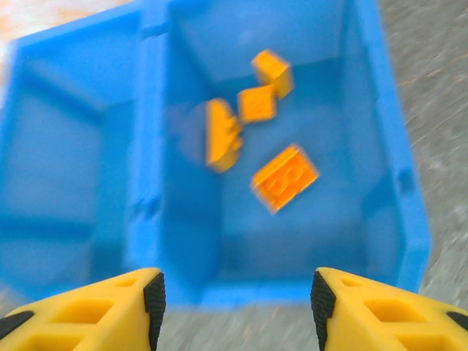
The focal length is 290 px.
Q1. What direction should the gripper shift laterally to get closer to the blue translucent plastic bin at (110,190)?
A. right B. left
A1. B.

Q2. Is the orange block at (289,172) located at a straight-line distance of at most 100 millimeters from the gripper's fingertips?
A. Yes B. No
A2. B.

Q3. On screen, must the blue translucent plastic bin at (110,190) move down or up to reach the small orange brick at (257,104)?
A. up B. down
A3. A.

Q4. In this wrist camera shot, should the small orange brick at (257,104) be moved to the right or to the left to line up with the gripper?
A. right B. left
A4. B.

